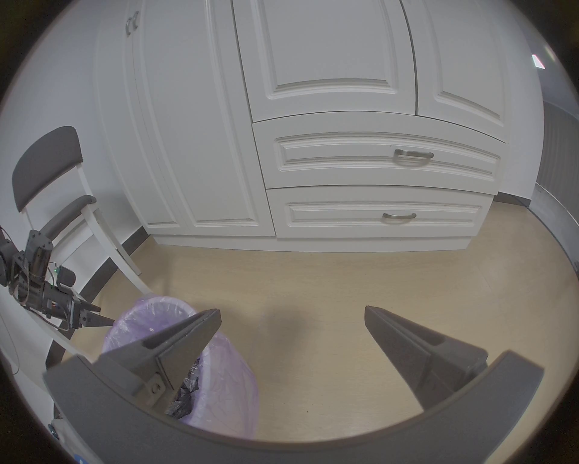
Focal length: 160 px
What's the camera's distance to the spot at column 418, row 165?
12.3 inches
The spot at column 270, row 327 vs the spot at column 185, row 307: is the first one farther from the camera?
yes
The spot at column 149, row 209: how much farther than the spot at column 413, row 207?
8.0 inches
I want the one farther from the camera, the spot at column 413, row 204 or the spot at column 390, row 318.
the spot at column 413, row 204
